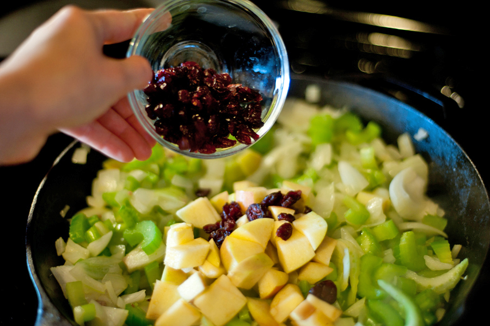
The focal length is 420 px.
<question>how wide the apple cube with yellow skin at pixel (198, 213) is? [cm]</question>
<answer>around 1.8 cm</answer>
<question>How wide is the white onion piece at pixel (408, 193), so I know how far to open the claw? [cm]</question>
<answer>around 2.2 cm</answer>
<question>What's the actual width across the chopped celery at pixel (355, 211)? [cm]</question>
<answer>around 1.4 cm</answer>
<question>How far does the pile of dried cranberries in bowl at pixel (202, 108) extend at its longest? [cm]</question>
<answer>around 6.6 cm</answer>
